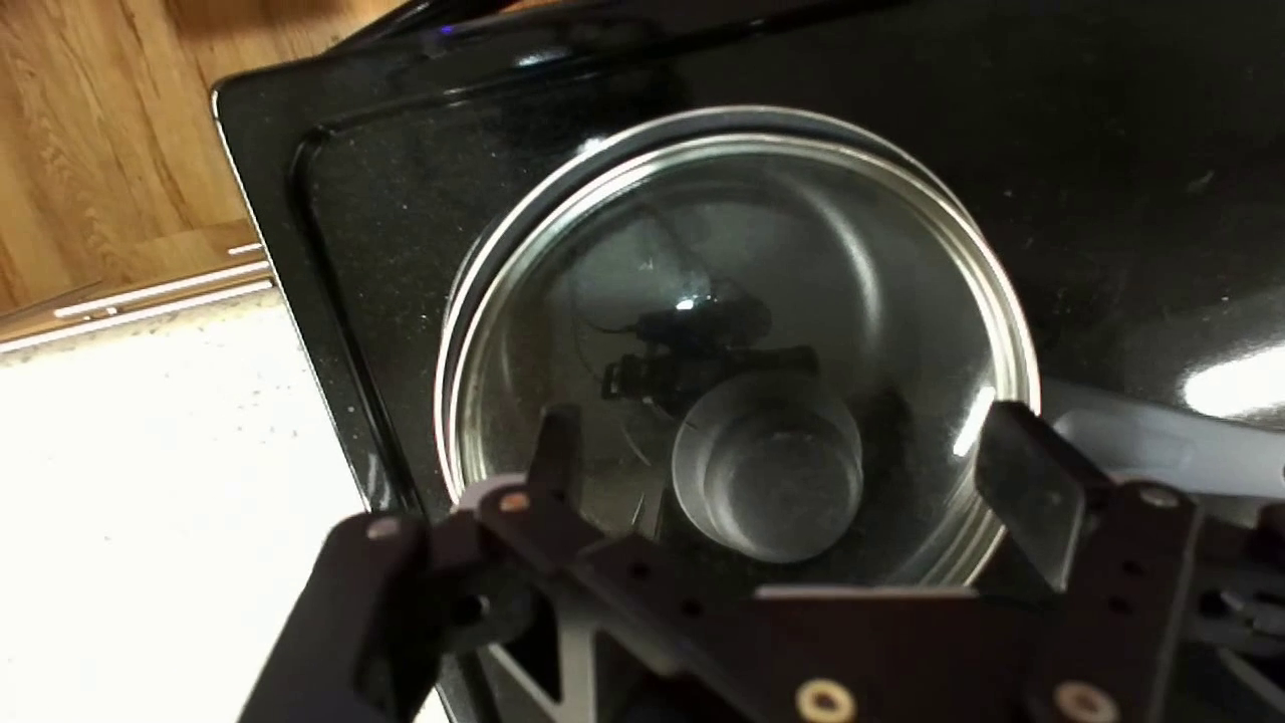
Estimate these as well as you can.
Operator: Measured side to side, is the round knob larger than 8.9 centimeters?
Robot: No
Operator: Who's closer to the camera, the lid or the round knob?
Robot: The round knob
Operator: What is the Euclidean distance between the round knob near (780, 481) and the lid near (925, 250) (centimetres)?
Robot: Roughly 11.3 centimeters
